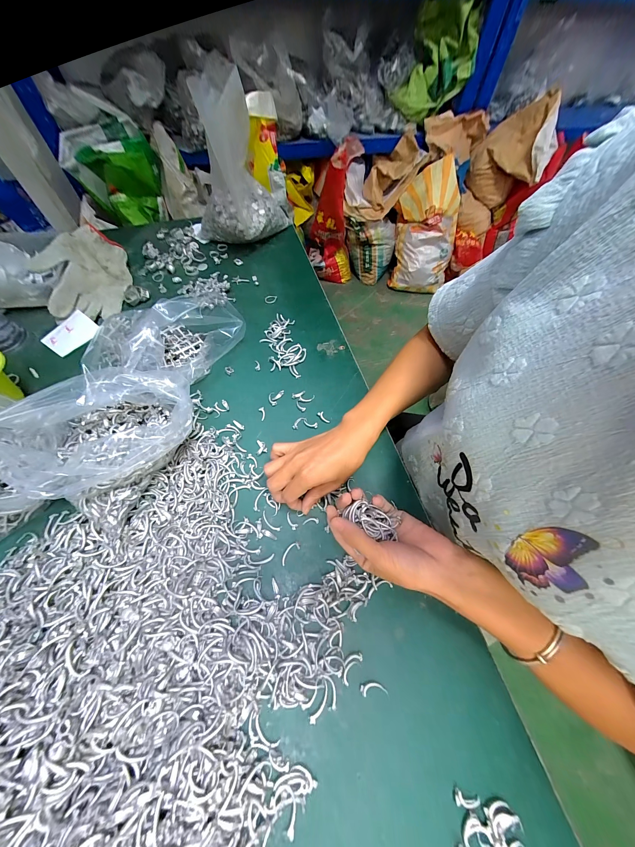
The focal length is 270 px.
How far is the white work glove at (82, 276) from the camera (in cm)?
46.1
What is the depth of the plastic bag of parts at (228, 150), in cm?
49.6
